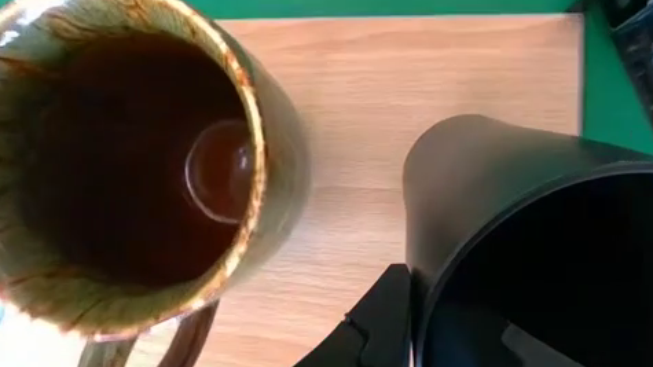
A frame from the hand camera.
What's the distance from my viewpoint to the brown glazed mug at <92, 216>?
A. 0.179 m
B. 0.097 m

A

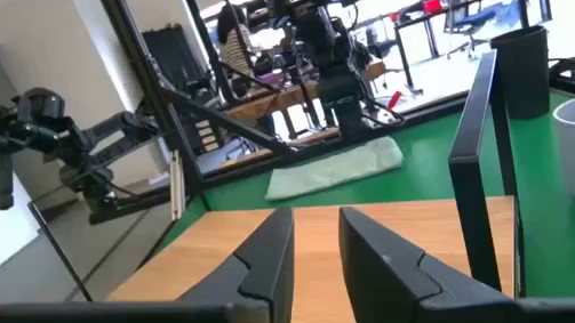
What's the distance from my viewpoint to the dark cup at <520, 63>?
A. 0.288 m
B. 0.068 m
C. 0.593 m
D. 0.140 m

C

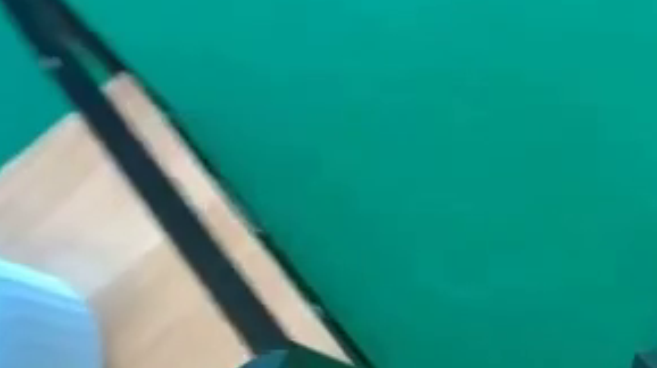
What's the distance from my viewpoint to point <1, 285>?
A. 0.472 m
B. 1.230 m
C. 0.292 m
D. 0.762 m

C

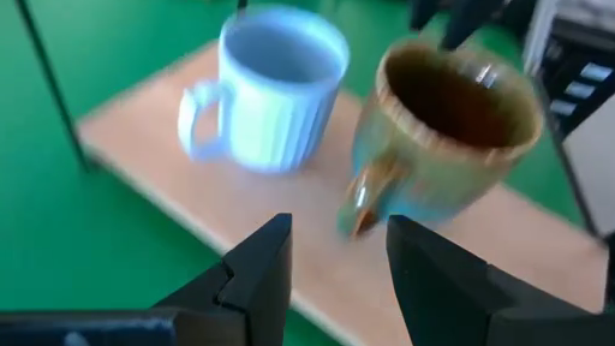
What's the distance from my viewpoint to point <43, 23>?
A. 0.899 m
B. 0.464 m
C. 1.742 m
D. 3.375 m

B

